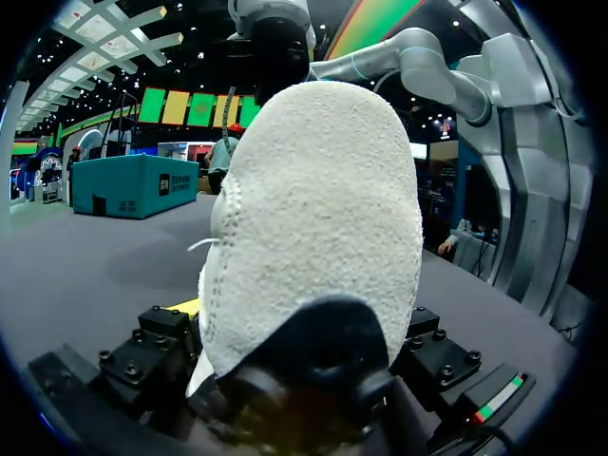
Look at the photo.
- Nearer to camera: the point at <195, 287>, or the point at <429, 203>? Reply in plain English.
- The point at <195, 287> is closer to the camera.
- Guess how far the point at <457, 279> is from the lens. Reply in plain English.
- Roughly 22 cm.
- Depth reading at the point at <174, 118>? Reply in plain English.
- About 396 cm from the camera.
